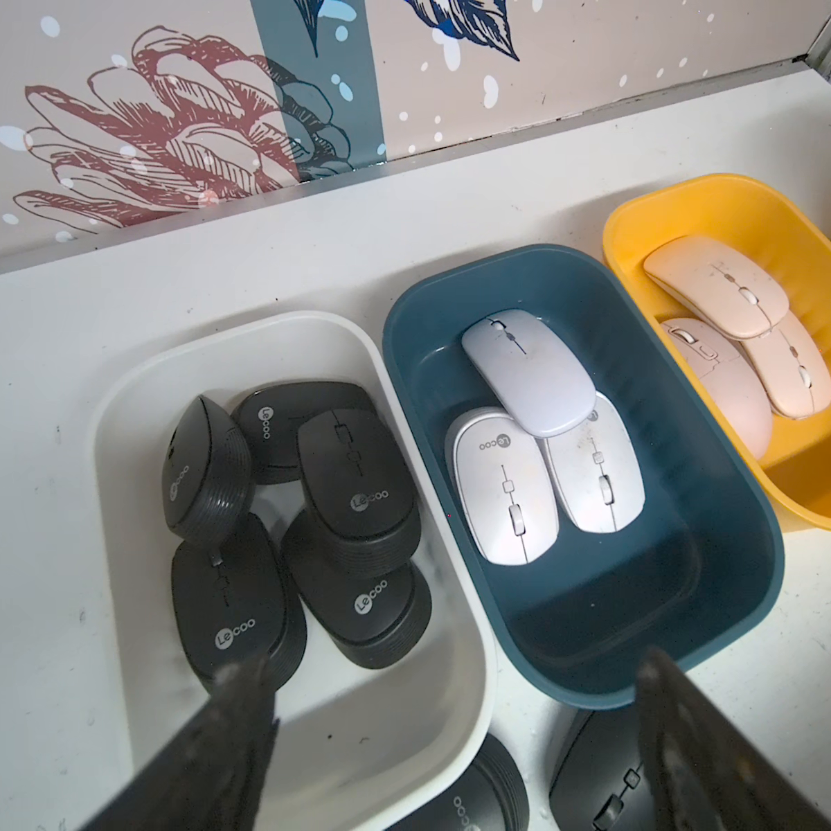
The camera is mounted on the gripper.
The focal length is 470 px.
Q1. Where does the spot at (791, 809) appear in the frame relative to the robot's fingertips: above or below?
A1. below

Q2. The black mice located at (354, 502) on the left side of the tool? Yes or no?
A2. yes

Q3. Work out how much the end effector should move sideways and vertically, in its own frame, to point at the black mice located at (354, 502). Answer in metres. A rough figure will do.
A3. 0.05 m left and 0.06 m down

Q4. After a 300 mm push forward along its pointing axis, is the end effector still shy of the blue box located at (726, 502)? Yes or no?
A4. no

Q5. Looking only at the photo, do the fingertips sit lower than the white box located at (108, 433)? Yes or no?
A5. yes

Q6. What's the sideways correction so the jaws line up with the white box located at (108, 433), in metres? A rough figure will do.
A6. 0.19 m left

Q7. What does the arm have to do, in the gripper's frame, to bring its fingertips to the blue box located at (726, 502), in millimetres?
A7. 161 mm right, 83 mm down and 159 mm forward

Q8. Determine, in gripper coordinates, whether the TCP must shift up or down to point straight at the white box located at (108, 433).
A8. down

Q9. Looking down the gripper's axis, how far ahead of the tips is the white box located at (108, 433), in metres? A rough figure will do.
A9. 0.16 m

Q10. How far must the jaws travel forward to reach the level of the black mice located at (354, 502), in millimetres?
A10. 135 mm

